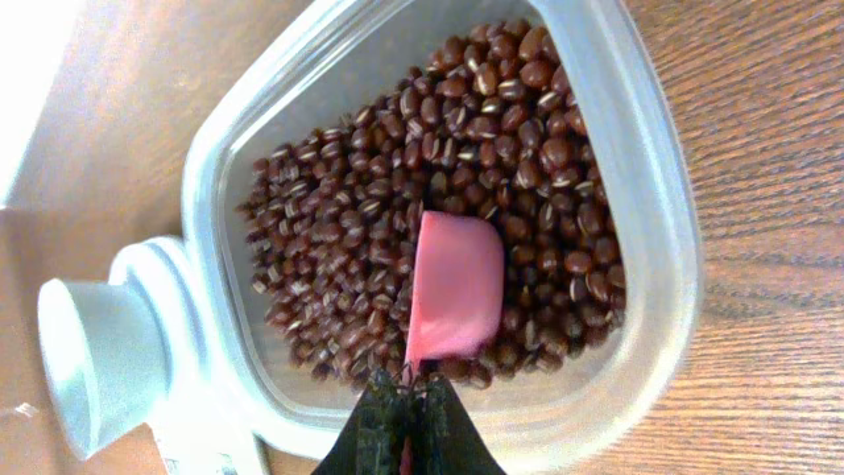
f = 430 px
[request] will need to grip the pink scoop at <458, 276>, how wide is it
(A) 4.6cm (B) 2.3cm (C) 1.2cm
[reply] (B) 2.3cm
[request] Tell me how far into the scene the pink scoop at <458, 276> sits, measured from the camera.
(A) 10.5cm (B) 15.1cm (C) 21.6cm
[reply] (A) 10.5cm
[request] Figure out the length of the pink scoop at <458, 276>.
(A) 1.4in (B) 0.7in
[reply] (A) 1.4in
